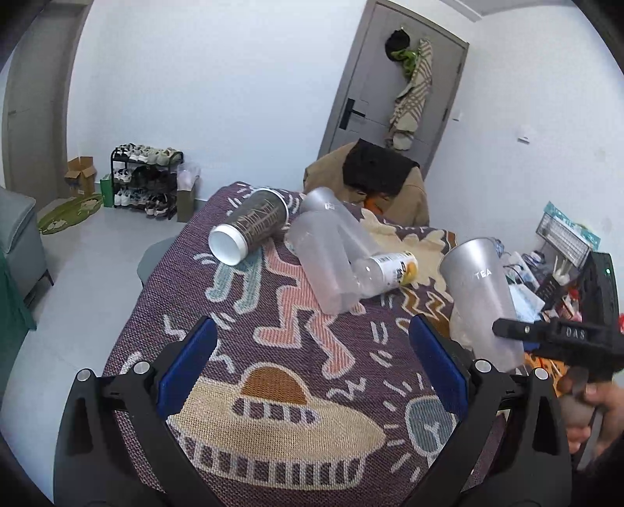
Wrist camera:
Input: Which is nearer in depth, the point at (242, 381) or the point at (149, 199)?
Output: The point at (242, 381)
Input: How far into the scene is the point at (337, 280), counting from the camera?
Output: Approx. 12.3 inches
Input: What's the depth of the point at (342, 397) in this frame?
Output: Approx. 8.7 inches
Input: Next, the distance between the point at (292, 401) and the point at (337, 280).
Output: Approx. 6.4 inches
Input: Is the point at (292, 401) nearer to the camera than the point at (353, 374), or the other way round?
Output: The point at (292, 401)
Input: How far away does the point at (450, 240) sit from the point where this was shot?
Output: Approx. 24.3 inches
Input: What's the distance between the point at (242, 381) and the point at (353, 374)?
Output: Approx. 5.0 inches
Input: How far would I have to move to get from the point at (450, 240) to the point at (149, 199) in a straight line?
Output: Approx. 78.0 inches
